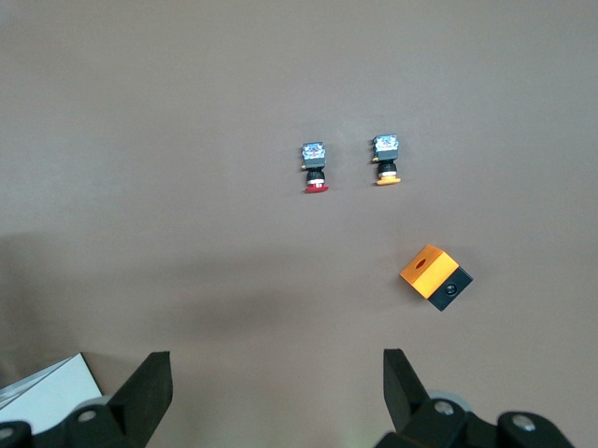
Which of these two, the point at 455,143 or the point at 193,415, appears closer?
the point at 455,143

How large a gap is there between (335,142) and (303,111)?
74mm

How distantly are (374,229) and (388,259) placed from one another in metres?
0.059

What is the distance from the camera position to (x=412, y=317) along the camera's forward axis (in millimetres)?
633

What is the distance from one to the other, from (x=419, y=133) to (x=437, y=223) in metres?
0.154

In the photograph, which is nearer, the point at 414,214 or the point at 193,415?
the point at 414,214

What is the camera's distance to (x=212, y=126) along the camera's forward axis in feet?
1.980

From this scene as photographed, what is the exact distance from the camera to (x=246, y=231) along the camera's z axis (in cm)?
62.2

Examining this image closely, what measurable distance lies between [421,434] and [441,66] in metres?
0.615

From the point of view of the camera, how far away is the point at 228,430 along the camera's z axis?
0.665m

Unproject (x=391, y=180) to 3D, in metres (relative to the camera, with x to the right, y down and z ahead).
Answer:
(0.144, -0.072, 0.581)

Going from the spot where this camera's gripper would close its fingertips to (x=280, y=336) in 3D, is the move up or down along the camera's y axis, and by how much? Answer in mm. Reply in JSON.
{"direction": "down", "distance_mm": 138}

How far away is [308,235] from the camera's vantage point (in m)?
0.621

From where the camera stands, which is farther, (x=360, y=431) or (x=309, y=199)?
(x=360, y=431)

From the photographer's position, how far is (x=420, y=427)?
0.318 ft

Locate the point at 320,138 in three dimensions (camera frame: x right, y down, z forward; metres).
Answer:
(0.033, -0.145, 0.602)

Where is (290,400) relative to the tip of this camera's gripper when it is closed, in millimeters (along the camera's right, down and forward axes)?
(-10, 261, 493)

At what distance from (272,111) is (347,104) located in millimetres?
124

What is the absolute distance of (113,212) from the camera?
0.623 m

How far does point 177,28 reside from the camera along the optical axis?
0.586 meters

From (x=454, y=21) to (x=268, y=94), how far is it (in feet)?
1.056

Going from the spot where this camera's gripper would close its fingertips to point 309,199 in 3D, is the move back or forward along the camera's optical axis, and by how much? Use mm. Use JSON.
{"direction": "forward", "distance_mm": 450}

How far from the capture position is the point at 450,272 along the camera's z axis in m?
0.546

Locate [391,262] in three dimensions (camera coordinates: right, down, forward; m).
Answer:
(0.156, 0.064, 0.623)

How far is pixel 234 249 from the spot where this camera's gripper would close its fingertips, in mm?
475
